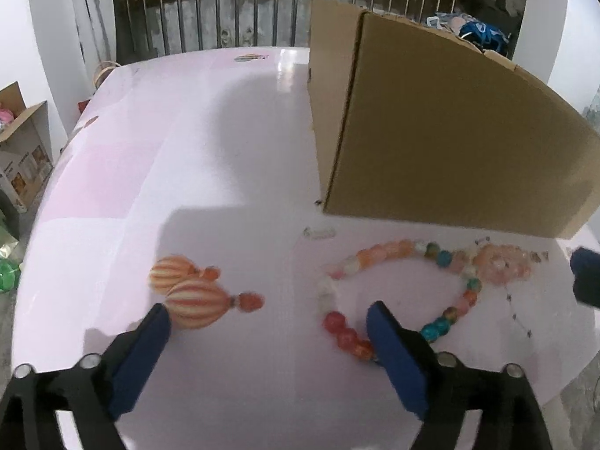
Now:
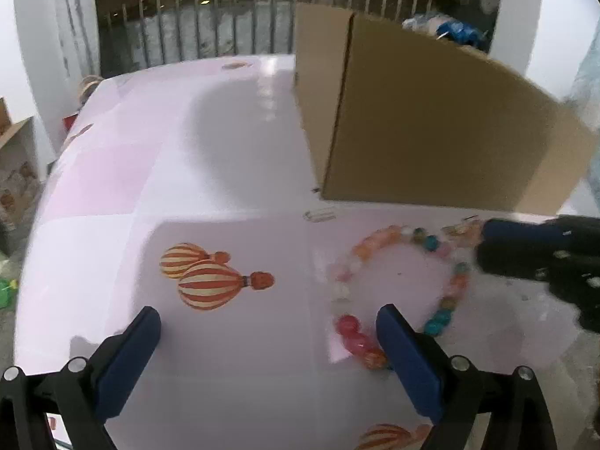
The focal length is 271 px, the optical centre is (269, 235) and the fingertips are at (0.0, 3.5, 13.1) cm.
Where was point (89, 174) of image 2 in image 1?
[89, 173]
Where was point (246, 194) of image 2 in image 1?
[246, 202]
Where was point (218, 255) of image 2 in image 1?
[208, 271]
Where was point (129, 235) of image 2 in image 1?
[122, 241]
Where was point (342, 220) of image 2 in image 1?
[344, 236]
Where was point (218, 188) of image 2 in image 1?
[217, 194]
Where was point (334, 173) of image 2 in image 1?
[338, 188]
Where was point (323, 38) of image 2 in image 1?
[336, 36]
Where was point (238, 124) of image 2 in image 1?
[245, 123]
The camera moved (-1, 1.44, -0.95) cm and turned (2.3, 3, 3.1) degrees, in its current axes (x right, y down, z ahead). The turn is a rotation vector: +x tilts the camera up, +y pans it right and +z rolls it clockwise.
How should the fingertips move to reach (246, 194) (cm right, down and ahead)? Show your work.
Match in image 1: (246, 202)
Lens distortion: small
Corrected for the turn = (246, 202) rotated by (-2.3, -3, -3.1) degrees = (230, 215)
Parallax in y = 215 - 194 = 21 px
Pixels from centre = 215 - 235 = -20 px
Depth = (focal length * move down - pixels from centre * move ahead) / parallax = (271 * 1.44 - (-20) * (-0.95)) / 21 = (390.24 - 19) / 21 = 371.24 / 21 = 17.7 cm
Right of the camera = (x - centre x) * depth / focal length = (246 - 269) * 17.7 / 271 = -1.5 cm
Down from the camera = (y - centre y) * depth / focal length = (194 - 235) * 17.7 / 271 = -2.7 cm
From the fingertips = (right, down, depth) - fingertips = (-1.5, -2.7, 17.7) - (0.0, 3.5, 13.1) = (-1.5, -6.2, 4.6) cm
Between the fingers? no
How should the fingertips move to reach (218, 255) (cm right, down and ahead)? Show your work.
Match in image 1: (208, 271)
Lens distortion: small
Corrected for the turn = (208, 271) rotated by (-2.3, -3, -3.1) degrees = (195, 286)
Parallax in y = 286 - 255 = 31 px
Pixels from centre = 286 - 235 = 51 px
Depth = (focal length * move down - pixels from centre * move ahead) / parallax = (271 * 1.44 - 51 * (-0.95)) / 31 = (390.24 - (-48.45)) / 31 = 438.69 / 31 = 14.2 cm
Right of the camera = (x - centre x) * depth / focal length = (218 - 269) * 14.2 / 271 = -2.7 cm
Down from the camera = (y - centre y) * depth / focal length = (255 - 235) * 14.2 / 271 = 1.0 cm
From the fingertips = (right, down, depth) - fingertips = (-2.7, 1.0, 14.2) - (0.0, 3.5, 13.1) = (-2.7, -2.5, 1.1) cm
Between the fingers? no
